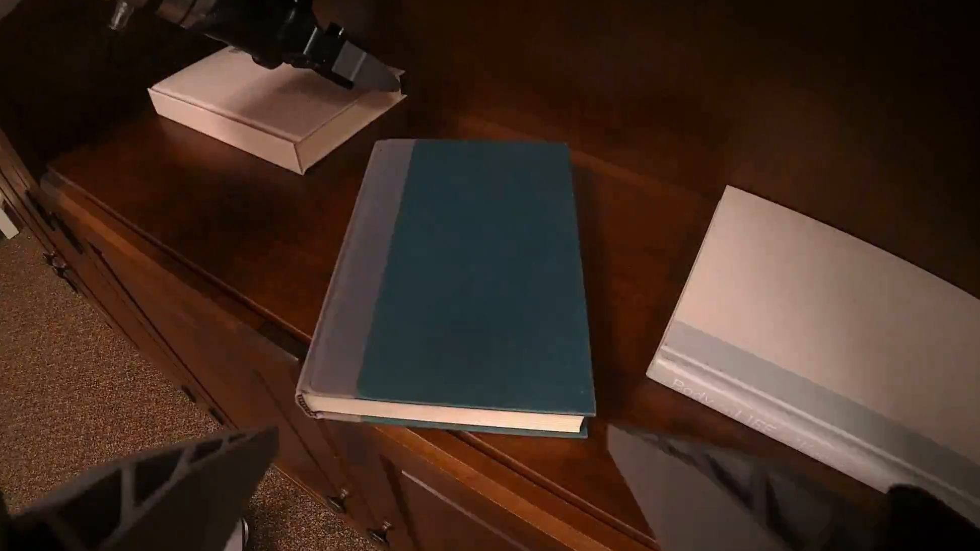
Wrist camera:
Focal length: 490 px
1. Is the blue book seen at (453, 323) narrow enough relative to a 67 mm gripper opening?
Options: No | Yes
No
2. Keeping the blue book seen at (453, 323) where it is, which way must the white book seen at (807, 334) be moved to reach it, right or left?
Options: right | left
left
